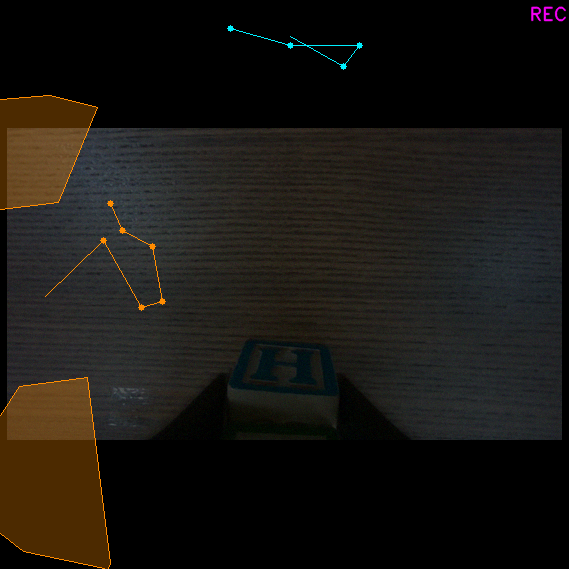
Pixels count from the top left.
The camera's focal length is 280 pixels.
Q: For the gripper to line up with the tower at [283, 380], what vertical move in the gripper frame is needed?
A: Up: 1.5 centimetres.
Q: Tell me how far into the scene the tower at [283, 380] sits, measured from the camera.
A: 7.7 centimetres.
